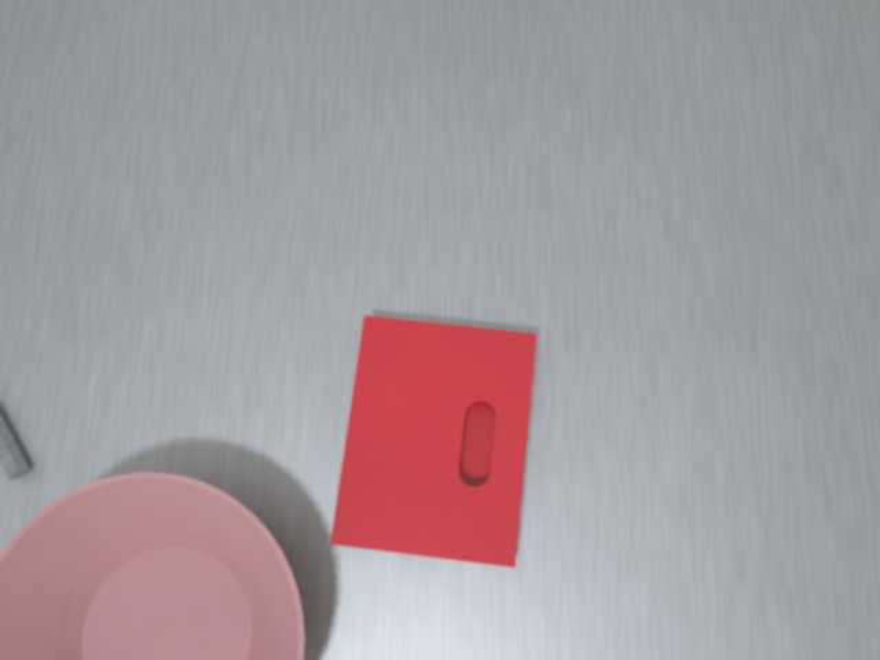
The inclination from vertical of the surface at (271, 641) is 38 degrees.
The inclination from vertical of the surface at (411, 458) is 90 degrees.
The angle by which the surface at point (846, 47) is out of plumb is 90 degrees.
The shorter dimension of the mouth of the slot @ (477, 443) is 1.0 centimetres.
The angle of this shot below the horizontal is 76 degrees.
